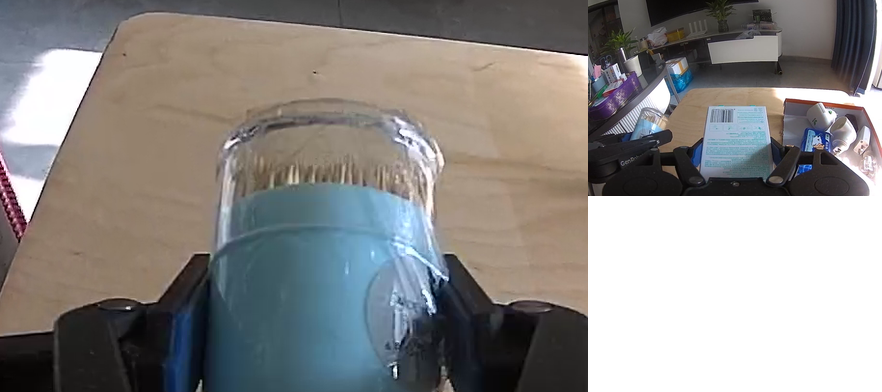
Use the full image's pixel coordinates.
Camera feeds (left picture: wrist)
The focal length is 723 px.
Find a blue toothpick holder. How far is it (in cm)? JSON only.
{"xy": [321, 300], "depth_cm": 11.2}
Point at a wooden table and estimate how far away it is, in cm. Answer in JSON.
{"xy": [523, 126], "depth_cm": 39.4}
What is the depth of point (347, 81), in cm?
40.7
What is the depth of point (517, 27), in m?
1.264
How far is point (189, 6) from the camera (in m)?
1.194
